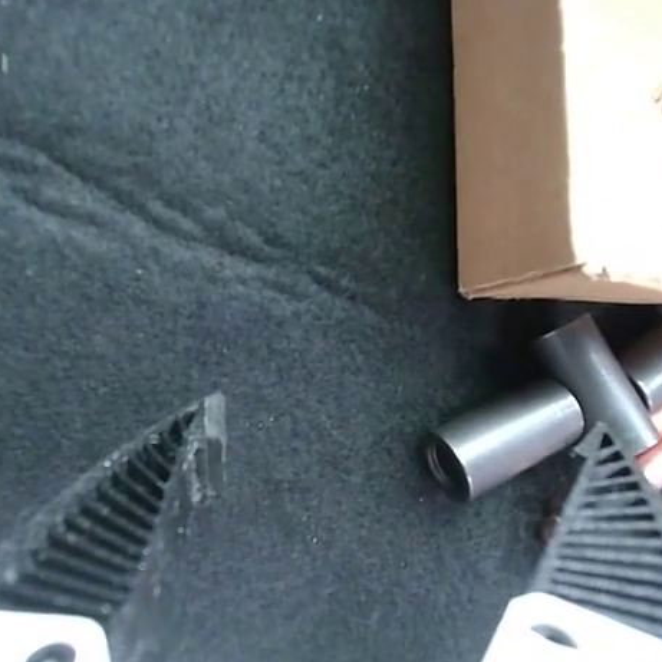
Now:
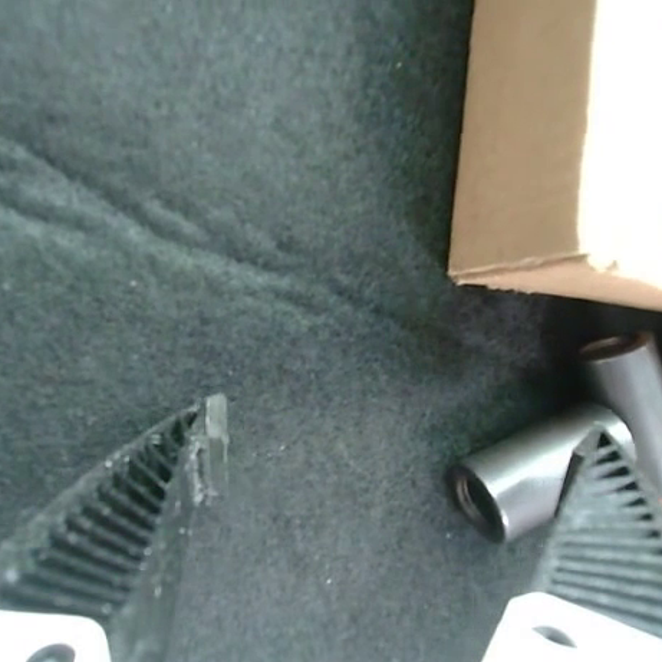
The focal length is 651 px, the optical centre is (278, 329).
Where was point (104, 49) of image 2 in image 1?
[113, 73]
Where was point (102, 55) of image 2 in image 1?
[112, 78]
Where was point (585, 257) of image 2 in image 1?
moved
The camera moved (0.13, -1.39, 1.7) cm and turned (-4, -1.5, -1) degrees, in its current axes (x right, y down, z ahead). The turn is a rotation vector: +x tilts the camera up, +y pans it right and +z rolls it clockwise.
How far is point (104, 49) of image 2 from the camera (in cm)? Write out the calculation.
Same point in image 1: (113, 73)
Lens distortion: small
With the camera's turn undone = (113, 73) rotated by (4, 1.5, 1) degrees = (131, 18)
Parallax in y = 18 − 49 = -31 px
Pixels from centre = 18 − 329 = -311 px
Depth = (focal length × move down − pixels from centre × move ahead) / parallax = (651 × (-1.39) − (-311) × 1.7) / (-31) = (-904.89 − (-528.7)) / (-31) = -376.19 / (-31) = 12.1 cm
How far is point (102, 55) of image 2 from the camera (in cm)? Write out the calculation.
Same point in image 1: (112, 78)
Lens distortion: small
With the camera's turn undone = (112, 78) rotated by (4, 1.5, 1) degrees = (130, 23)
Parallax in y = 23 − 55 = -32 px
Pixels from centre = 23 − 329 = -306 px
Depth = (focal length × move down − pixels from centre × move ahead) / parallax = (651 × (-1.39) − (-306) × 1.7) / (-32) = (-904.89 − (-520.2)) / (-32) = -384.69 / (-32) = 12.0 cm
